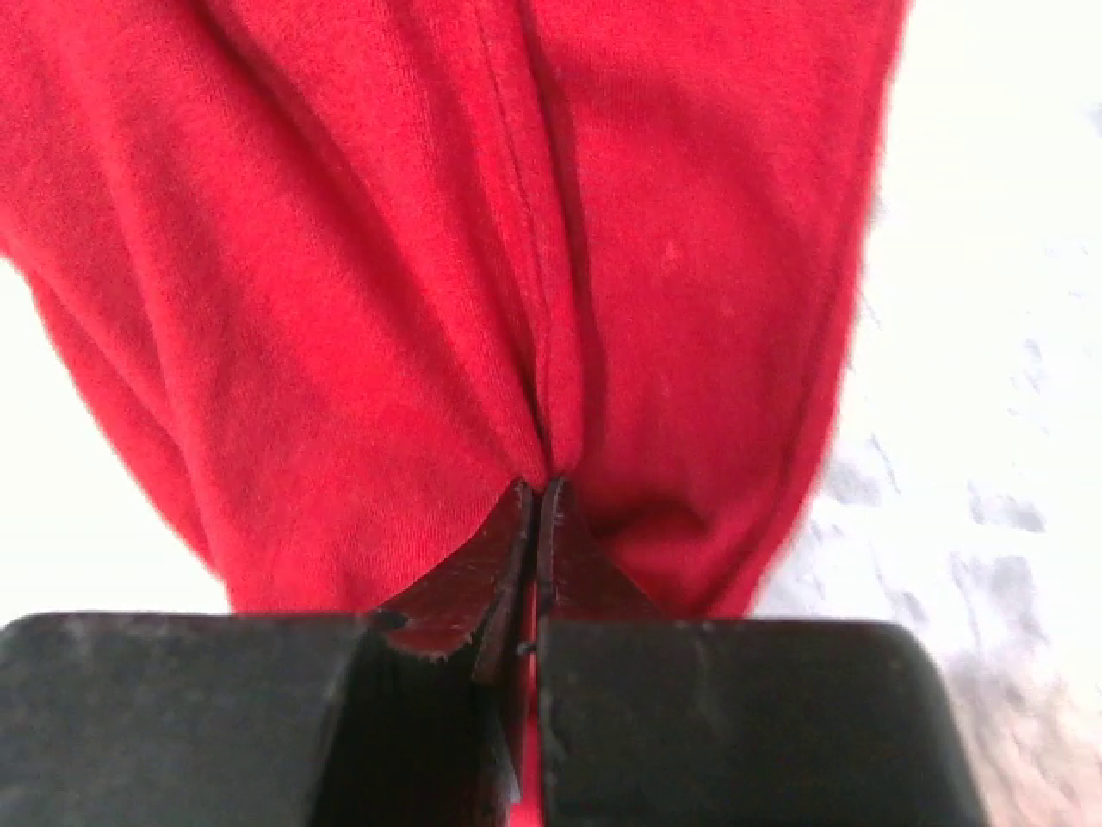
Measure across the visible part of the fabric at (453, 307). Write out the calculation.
Real size ~ 17.5 cm
Endpoints: (38, 307), (853, 307)
Size in the image = 853 - 38 = 815 px
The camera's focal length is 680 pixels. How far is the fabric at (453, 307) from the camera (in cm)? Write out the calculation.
Depth = focal length * real size / size in the image = 680 * 17.5 / 815 = 14.6 cm
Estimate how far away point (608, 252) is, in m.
0.130
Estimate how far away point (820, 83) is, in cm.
10.8
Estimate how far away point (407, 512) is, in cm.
15.3
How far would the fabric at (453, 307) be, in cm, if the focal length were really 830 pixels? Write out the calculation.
Depth = focal length * real size / size in the image = 830 * 17.5 / 815 = 17.8 cm
